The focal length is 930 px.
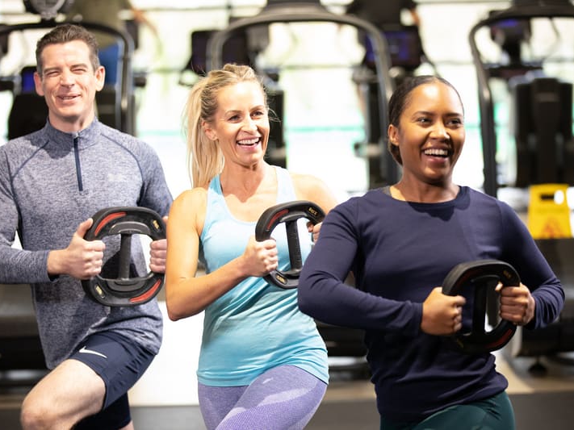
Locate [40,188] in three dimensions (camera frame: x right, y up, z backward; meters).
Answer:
(-0.70, 0.08, -2.62)

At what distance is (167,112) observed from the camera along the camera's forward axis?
11.8 metres

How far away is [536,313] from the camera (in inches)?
76.5

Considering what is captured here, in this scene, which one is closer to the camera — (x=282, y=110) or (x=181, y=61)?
(x=282, y=110)

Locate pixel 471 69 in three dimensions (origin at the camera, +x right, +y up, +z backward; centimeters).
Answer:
(234, 185, -1185)

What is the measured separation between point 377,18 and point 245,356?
4.93 m

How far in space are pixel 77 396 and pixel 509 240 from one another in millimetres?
1177

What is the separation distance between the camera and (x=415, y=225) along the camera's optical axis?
77.6 inches

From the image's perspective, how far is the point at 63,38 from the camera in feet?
8.70

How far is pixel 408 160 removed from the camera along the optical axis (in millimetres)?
2011

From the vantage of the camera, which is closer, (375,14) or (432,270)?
(432,270)

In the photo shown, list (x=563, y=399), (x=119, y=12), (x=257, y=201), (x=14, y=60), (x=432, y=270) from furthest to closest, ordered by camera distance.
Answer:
(x=14, y=60), (x=119, y=12), (x=563, y=399), (x=257, y=201), (x=432, y=270)

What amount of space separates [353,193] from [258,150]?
5523 mm

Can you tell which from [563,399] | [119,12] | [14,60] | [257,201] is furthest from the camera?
[14,60]

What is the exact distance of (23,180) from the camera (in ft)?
8.60

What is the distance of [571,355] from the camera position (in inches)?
183

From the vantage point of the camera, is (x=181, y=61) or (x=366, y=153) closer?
(x=366, y=153)

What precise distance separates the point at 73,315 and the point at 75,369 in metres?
0.20

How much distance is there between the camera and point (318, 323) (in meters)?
4.25

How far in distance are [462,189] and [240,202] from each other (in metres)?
0.62

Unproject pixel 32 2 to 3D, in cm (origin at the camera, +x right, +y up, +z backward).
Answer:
(-116, 97, -424)

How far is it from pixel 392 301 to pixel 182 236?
680 millimetres

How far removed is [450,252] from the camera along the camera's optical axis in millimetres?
1936
